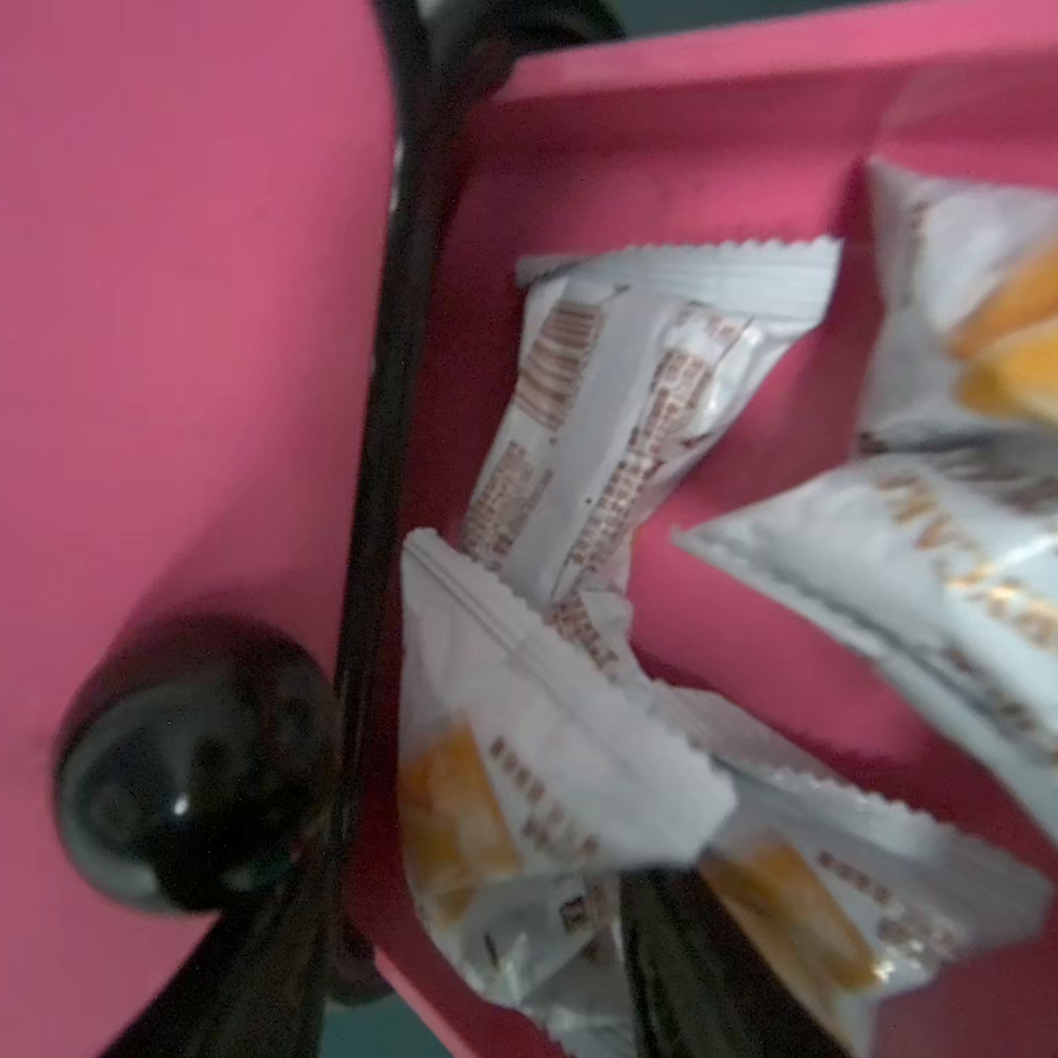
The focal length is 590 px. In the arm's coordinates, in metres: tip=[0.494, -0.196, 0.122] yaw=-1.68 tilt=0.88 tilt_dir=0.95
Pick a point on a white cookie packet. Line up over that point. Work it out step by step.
White cookie packet: at (1047, 526)
Spot straight below the gripper: (480, 849)
Offset right in the picture ≈ 0.063 m
Offset up in the picture ≈ 0.051 m
Picture right, in the arm's axes = (cos(yaw), sin(yaw)) = (cos(-1.68), sin(-1.68)) = (-0.109, -0.994)
Picture up, in the arm's axes = (-sin(yaw), cos(yaw)) = (0.994, -0.109)
Move = offset right × picture right + offset up × picture up = 0.063 × (-0.109, -0.994) + 0.051 × (0.994, -0.109) = (0.044, -0.068) m
New position = tip + move = (0.494, -0.196) + (0.044, -0.068) = (0.538, -0.264) m
Distance to move = √(0.044² + (-0.068)²) = 0.081 m
Lined up before moving (within 0.02 m)? 0.081 ≥ 0.02, so no
